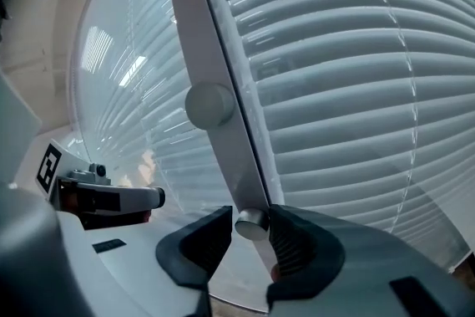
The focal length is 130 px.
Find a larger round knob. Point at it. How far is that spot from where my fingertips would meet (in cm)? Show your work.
Where the fingertips would meet: at (242, 202), depth ≈ 10.7 cm
Larger round knob: at (209, 104), depth ≈ 7.2 cm
Forward = object depth - fingertip depth = 7.2 - 10.7 = -3.5 cm
Right of the fingertips ≈ -1.7 cm
Down from the fingertips ≈ -7.7 cm
Distance = √(forward² + right² + down²) = √((-3.5)² + (-1.7)² + (-7.7)²) = 8.6 cm
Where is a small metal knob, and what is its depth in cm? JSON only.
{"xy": [249, 224], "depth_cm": 9.3}
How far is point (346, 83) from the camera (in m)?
0.070
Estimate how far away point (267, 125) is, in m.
0.095
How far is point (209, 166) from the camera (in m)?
0.140
